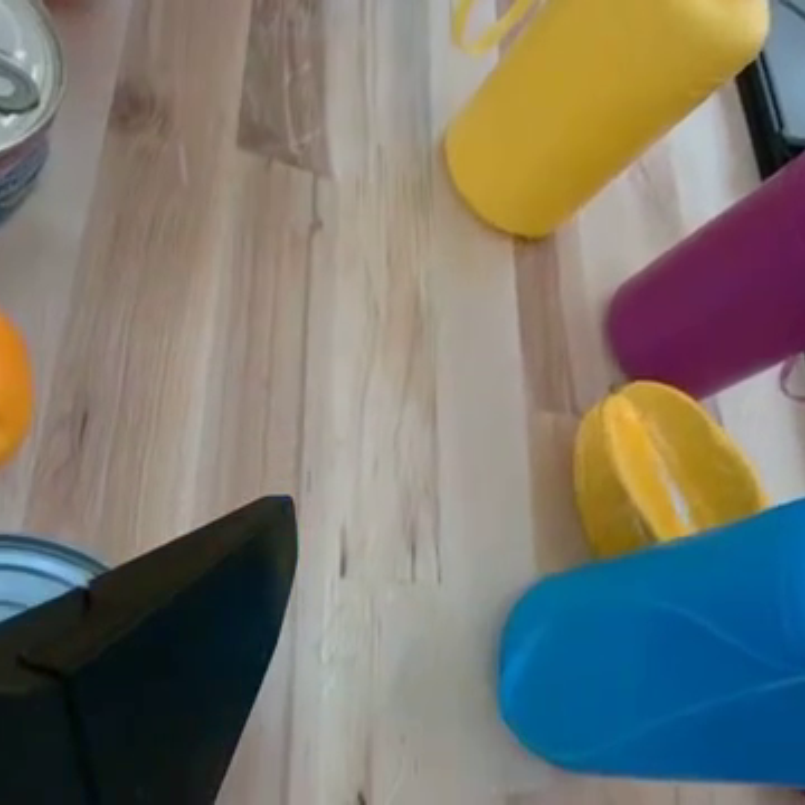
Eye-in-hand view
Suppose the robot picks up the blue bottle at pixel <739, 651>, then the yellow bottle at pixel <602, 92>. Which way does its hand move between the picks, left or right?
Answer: left
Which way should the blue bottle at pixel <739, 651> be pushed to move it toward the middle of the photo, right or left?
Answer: left
